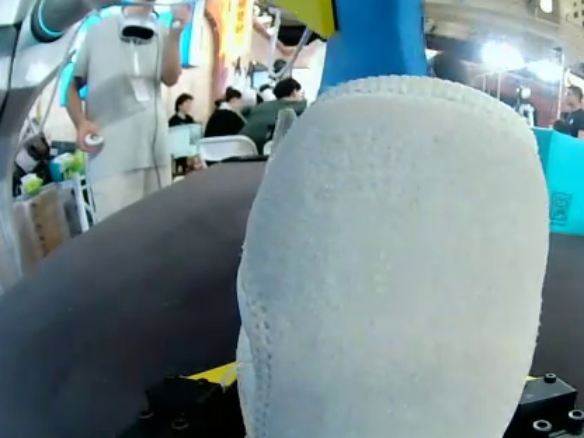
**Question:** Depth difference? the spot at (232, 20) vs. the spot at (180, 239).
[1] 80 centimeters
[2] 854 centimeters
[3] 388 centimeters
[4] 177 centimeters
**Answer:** 3

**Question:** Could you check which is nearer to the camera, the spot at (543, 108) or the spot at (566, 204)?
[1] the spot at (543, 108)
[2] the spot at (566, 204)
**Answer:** 2

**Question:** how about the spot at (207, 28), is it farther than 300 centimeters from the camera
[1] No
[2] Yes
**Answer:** 2

